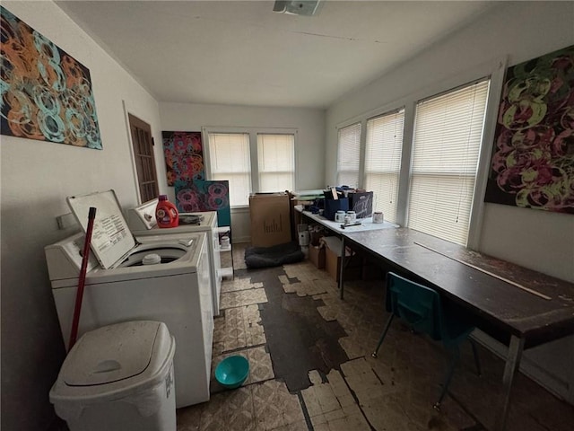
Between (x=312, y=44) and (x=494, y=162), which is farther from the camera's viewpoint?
(x=312, y=44)

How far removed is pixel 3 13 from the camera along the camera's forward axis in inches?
43.5

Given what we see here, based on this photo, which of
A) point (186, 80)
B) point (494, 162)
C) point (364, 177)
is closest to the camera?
point (494, 162)

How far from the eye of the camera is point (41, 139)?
128 cm

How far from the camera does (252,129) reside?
4.14m

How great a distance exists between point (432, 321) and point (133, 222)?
2.30m

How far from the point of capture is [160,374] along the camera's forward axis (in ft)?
3.14

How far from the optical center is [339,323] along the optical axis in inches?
83.5

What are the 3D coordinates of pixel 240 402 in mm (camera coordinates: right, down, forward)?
(-290, 1175, 1436)

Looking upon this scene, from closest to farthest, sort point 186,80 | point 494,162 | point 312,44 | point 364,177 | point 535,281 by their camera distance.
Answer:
point 535,281 → point 494,162 → point 312,44 → point 186,80 → point 364,177

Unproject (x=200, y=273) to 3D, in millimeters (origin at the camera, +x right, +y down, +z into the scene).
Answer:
(-509, 340, 1345)

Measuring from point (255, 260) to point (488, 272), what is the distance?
260cm

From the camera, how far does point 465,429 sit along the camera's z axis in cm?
126

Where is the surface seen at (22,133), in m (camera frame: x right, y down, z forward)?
(-1.35, -0.42, 1.17)

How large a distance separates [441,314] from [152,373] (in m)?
1.50

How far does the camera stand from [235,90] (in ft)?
10.6

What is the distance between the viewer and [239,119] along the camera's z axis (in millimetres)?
4062

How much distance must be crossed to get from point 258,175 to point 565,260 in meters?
3.91

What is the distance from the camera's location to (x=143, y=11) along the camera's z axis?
5.20 ft

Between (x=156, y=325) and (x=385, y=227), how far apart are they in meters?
2.33

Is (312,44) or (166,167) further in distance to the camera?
(166,167)

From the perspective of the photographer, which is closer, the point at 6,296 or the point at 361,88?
the point at 6,296

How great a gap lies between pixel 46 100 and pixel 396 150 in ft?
9.95
